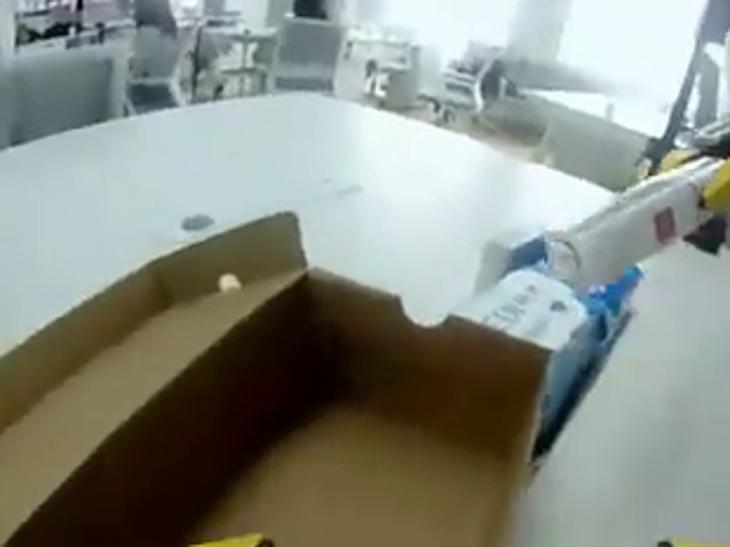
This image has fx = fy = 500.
Estimate how far from the lens the point at x=416, y=503 is.
26 cm

How distant is the point at x=296, y=83 from the point at x=416, y=503?
312 cm

how much further back is the point at x=578, y=41 compared to the point at x=641, y=132
208 cm

54 cm: is the point at x=651, y=477 farther than that from the camera?
nope

Work out how far the point at x=296, y=83 is from the camera's viewpoint.
303 cm

Range to the point at x=273, y=174?
70 cm

